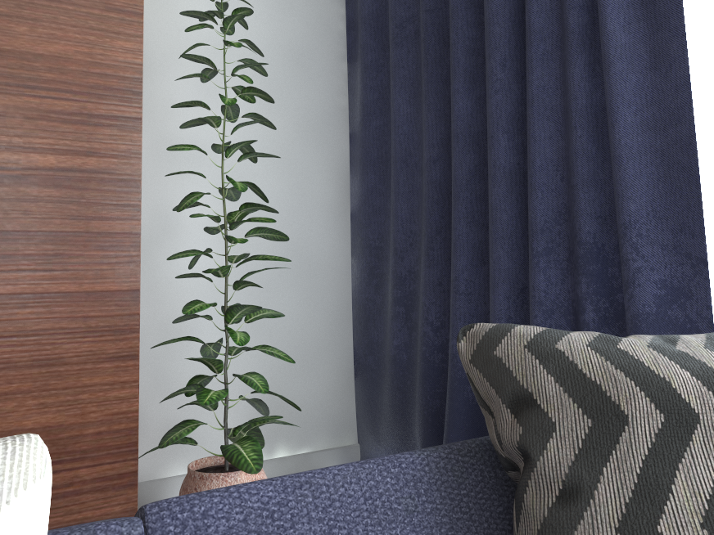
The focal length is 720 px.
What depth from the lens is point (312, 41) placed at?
3.01m

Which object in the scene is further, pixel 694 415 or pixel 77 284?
pixel 77 284

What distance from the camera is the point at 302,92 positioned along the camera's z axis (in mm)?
2980

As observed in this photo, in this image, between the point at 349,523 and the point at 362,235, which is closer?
the point at 349,523

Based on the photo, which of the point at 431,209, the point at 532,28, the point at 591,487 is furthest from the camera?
the point at 431,209

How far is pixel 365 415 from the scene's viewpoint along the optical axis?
9.93ft

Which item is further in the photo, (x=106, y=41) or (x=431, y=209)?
(x=431, y=209)

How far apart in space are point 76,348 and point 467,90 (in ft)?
4.94

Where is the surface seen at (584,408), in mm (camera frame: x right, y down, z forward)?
(250, 155, 810)

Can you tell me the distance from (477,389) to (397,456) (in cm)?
13

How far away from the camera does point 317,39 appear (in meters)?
3.02

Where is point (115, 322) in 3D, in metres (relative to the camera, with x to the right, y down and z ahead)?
(-0.51, 0.11, 1.56)

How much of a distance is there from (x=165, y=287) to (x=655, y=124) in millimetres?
1753

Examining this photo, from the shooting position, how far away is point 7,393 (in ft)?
4.78

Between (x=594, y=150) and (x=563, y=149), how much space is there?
0.10m

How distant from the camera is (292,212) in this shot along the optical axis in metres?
2.95

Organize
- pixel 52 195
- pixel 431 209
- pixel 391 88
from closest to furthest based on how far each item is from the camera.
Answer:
pixel 52 195
pixel 431 209
pixel 391 88

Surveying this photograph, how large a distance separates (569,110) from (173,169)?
1456 millimetres

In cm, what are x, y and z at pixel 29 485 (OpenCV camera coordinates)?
(-23, 15, 54)

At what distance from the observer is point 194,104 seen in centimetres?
222

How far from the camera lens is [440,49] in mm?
2566

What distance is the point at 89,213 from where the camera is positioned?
1536 millimetres

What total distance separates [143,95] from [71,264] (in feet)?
4.25
